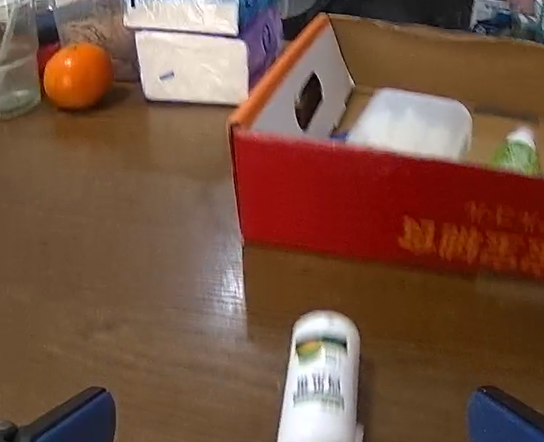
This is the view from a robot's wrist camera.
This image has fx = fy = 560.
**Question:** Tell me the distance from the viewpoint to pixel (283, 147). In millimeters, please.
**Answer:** 263 millimeters

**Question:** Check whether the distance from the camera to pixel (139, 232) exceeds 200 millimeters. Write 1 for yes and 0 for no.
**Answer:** 1

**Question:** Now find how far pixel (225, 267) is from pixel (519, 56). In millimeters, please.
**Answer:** 300 millimeters

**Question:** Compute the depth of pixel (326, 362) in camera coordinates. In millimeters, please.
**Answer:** 206 millimeters

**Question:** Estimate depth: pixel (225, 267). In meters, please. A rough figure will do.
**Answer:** 0.30 meters

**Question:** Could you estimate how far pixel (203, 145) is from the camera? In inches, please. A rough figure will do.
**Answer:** 16 inches

